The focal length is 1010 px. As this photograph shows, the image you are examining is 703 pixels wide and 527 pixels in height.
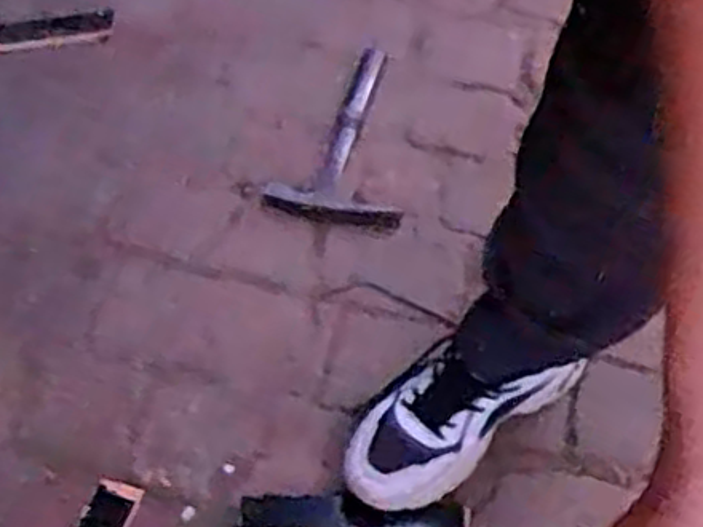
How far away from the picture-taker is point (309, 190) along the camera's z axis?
3.695ft

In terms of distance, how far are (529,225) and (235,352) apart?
35.6 centimetres

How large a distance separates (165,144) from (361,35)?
0.29 metres

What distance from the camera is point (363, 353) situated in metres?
1.00

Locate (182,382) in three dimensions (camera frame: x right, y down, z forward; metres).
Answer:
(-0.164, 0.116, 0.980)

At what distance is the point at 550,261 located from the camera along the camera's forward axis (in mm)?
794

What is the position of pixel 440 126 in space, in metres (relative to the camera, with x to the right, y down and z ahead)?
(0.105, -0.162, 1.187)

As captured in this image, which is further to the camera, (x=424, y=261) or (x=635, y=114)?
(x=424, y=261)

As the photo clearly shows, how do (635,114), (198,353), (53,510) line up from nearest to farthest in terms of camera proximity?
(635,114)
(53,510)
(198,353)

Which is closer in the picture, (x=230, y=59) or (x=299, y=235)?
(x=299, y=235)

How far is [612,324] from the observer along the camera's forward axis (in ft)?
2.67

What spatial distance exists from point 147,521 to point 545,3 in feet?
2.72

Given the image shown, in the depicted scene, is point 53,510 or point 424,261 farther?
point 424,261

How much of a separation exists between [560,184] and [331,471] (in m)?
0.35

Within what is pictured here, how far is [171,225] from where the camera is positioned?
108.8 centimetres

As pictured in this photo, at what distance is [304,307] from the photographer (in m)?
1.04

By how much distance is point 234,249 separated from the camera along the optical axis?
108.1cm

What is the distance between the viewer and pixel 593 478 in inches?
36.33

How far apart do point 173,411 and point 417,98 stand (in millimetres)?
491

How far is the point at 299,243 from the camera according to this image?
1.08m

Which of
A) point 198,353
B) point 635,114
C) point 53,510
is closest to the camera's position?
point 635,114

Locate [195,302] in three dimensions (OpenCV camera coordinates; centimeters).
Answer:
(-16.1, 4.0, 103.5)

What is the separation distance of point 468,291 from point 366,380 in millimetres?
152
